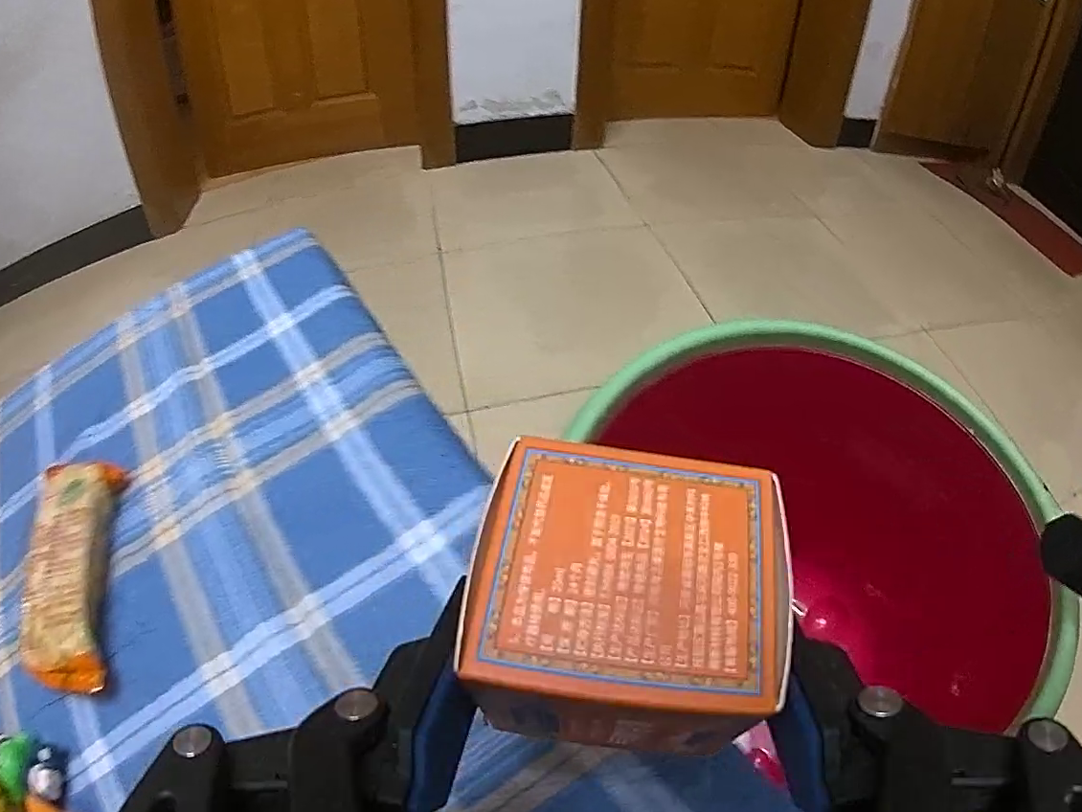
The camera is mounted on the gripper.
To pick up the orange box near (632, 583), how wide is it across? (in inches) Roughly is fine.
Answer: The orange box near (632, 583): about 2 in.
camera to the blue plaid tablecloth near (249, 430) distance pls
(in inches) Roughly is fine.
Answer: Close to 8 in.
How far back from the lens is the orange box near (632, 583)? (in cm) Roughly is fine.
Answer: The orange box near (632, 583) sits about 9 cm away.
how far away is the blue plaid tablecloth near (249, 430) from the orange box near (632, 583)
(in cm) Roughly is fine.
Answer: 20 cm or so.
